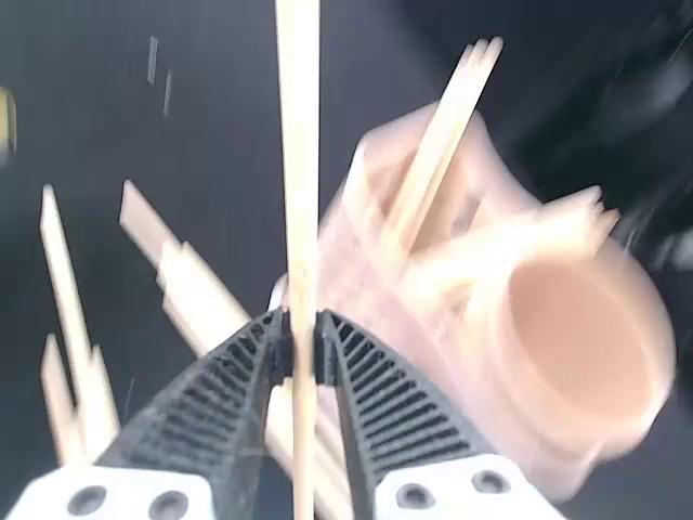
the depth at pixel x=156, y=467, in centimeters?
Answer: ~8.1 cm
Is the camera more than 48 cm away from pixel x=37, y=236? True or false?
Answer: False
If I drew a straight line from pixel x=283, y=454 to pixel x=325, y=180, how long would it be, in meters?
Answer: ~0.208 m
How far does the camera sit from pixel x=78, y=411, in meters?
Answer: ~0.272 m
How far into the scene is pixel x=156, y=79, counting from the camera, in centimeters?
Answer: ~38.2 cm
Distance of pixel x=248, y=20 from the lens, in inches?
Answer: ~17.5 in
